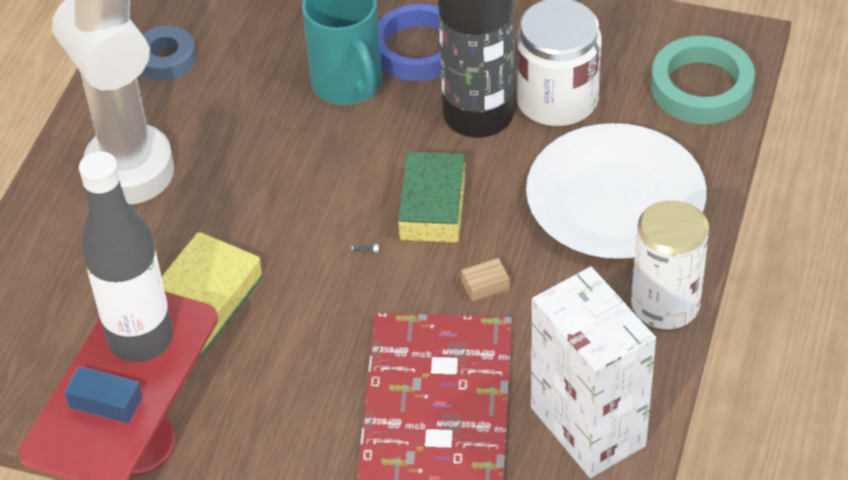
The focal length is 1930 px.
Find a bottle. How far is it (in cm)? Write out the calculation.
Pixel: (122, 266)
Edge pixels: (86, 265), (154, 248)
Apparent size = √((154 - 86)² + (265 - 248)²) = 70 px
Actual size ≈ 6.0 cm
Depth = focal length · actual size / apparent size = 1930 · 6.0 / 70 = 165.4 cm
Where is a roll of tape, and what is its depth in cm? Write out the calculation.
Pixel: (702, 105)
Edge pixels: (652, 72), (752, 86)
Apparent size = √((752 - 652)² + (86 - 72)²) = 101 px
Actual size ≈ 10.6 cm
Depth = focal length · actual size / apparent size = 1930 · 10.6 / 101 = 202.6 cm
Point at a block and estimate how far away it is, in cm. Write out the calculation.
Pixel: (485, 279)
Edge pixels: (464, 286), (505, 273)
Apparent size = √((505 - 464)² + (286 - 273)²) = 43 px
Actual size ≈ 4.3 cm
Depth = focal length · actual size / apparent size = 1930 · 4.3 / 43 = 193.0 cm
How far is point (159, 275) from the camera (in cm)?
168.3
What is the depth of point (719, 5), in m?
3.194
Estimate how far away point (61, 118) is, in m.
2.072
